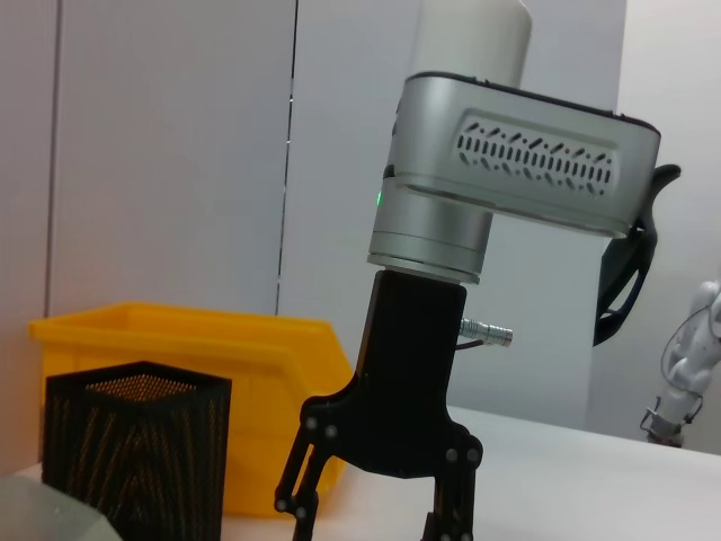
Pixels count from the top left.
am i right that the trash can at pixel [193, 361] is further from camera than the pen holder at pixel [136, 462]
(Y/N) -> Y
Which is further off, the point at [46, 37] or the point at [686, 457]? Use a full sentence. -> Out of the point at [46, 37] and the point at [686, 457], the one further from the camera is the point at [686, 457].
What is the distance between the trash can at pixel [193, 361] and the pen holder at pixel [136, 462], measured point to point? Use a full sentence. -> The vector from the trash can at pixel [193, 361] to the pen holder at pixel [136, 462] has a length of 12.0 cm.
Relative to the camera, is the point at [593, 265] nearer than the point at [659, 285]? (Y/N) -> Y
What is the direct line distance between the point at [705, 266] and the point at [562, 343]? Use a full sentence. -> The point at [562, 343] lies at a distance from the point at [705, 266] of about 181.7 cm.
